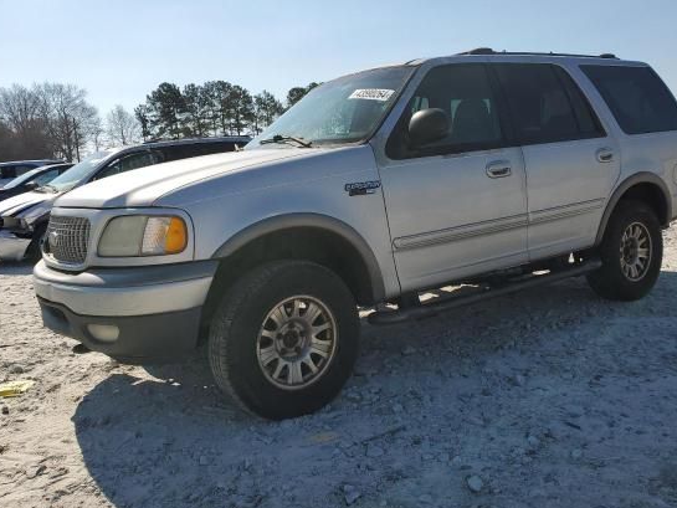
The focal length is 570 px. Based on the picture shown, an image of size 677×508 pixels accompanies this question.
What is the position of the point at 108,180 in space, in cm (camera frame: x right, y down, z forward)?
(-142, -46, 358)

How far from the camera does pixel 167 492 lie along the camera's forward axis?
8.81 ft

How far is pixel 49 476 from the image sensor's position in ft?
9.52

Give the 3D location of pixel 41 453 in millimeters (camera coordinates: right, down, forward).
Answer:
(-1573, 1059, 3127)

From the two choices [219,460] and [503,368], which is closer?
[219,460]

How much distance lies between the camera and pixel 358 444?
117 inches

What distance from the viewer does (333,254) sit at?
3.58 metres

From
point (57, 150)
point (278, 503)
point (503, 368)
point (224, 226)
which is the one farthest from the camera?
point (57, 150)

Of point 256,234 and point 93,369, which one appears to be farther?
point 93,369

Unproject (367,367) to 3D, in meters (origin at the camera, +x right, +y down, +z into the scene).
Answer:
(0.20, 0.79, 3.99)

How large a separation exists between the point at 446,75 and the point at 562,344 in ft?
6.97

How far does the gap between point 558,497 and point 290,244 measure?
192cm

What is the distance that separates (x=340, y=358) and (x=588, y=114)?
9.67 feet

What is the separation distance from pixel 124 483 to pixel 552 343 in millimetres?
2981

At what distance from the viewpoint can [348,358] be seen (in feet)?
11.1

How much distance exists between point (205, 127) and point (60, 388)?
66.4m

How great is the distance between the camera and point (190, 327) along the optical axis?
117 inches

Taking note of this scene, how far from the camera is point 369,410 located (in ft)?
10.9

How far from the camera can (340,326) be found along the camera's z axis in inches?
131

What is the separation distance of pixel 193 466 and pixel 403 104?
2.43 m

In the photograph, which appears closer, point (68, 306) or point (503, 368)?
point (68, 306)

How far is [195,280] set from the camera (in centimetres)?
292

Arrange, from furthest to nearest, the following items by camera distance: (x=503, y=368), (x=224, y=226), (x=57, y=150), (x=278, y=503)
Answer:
(x=57, y=150)
(x=503, y=368)
(x=224, y=226)
(x=278, y=503)
